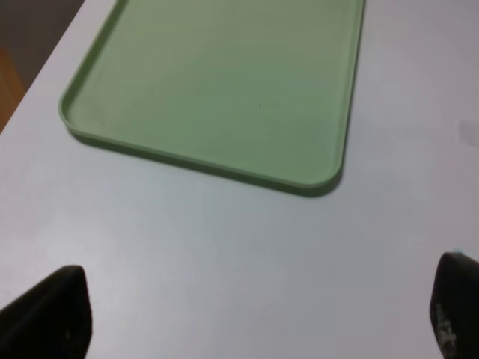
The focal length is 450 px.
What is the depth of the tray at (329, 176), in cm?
44.5
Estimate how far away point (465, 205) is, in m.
0.41
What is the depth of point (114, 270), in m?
0.35
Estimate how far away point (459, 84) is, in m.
0.49
